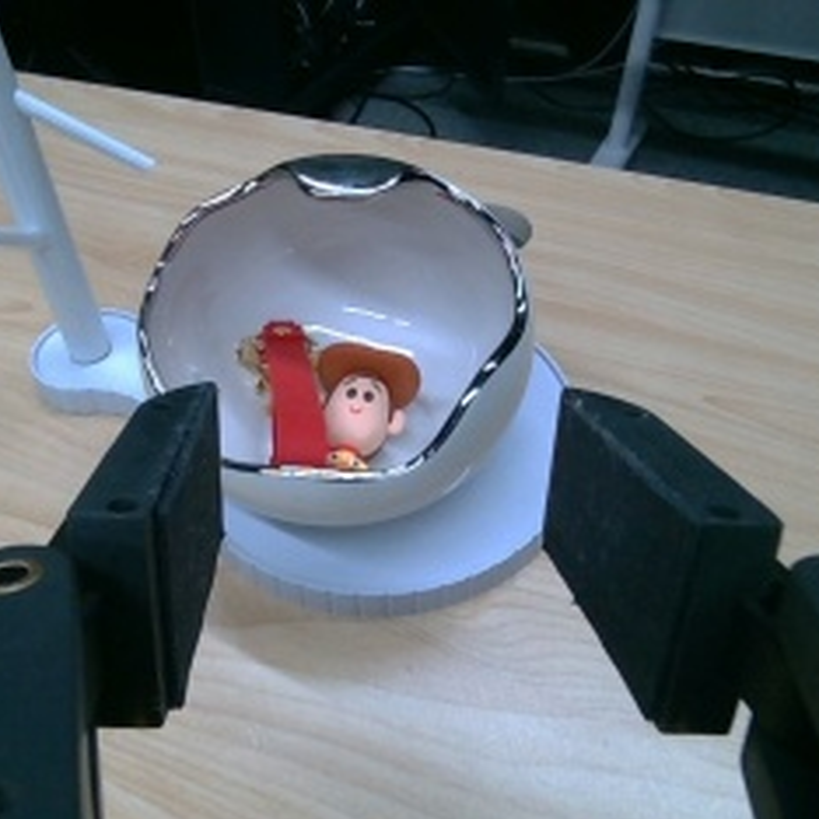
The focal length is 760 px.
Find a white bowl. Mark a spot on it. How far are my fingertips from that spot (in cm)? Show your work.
Where the fingertips would meet: at (384, 464), depth ≈ 11.2 cm
White bowl: at (344, 246), depth ≈ 31.7 cm
Ahead = object depth - fingertip depth = 31.7 - 11.2 = 20.5 cm
Right of the fingertips ≈ 0.0 cm
Down from the fingertips ≈ -7.8 cm
Straight-line distance = √(ahead² + right² + down²) = √(20.5² + 0.0² + (-7.8)²) = 21.9 cm
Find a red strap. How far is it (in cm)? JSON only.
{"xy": [302, 446], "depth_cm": 24.6}
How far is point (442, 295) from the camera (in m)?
0.308
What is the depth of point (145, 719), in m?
0.078
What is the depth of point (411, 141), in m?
0.502
